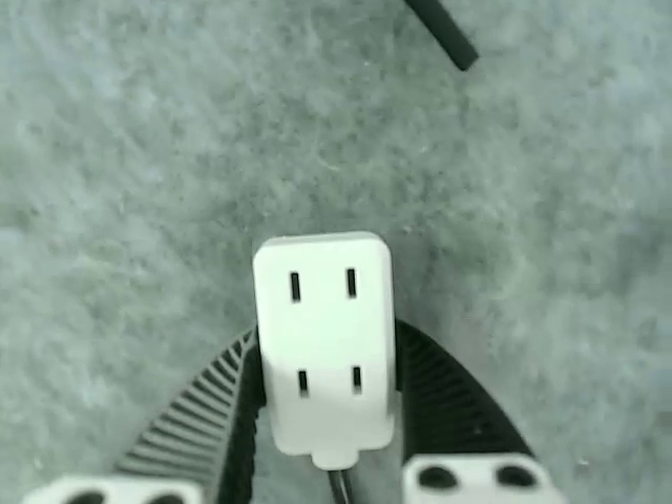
Query: How far into the scene is the outlet at pixel x=322, y=336, counting from the camera (mm)?
Result: About 94 millimeters from the camera.
Query: the depth at point x=65, y=109 (mm)?
Result: About 89 millimeters from the camera.
Query: What's the camera's distance to point x=590, y=327 (mm)?
Result: The camera is 112 millimeters from point x=590, y=327.
Query: I'd like the distance from the camera to point x=377, y=36. Measure in mm.
Result: Approximately 85 millimeters.
Query: How far is point x=20, y=137 from where the picture was taken (mm)?
Result: It's about 91 millimeters away.
Query: How far would I have to move to get from the outlet at pixel x=322, y=336 to point x=590, y=327 in a straight line (mm)?
Result: It comes to 65 millimeters.
Query: Can you tell how far point x=536, y=344 is from the camera (mm)?
Result: 113 millimeters, roughly.
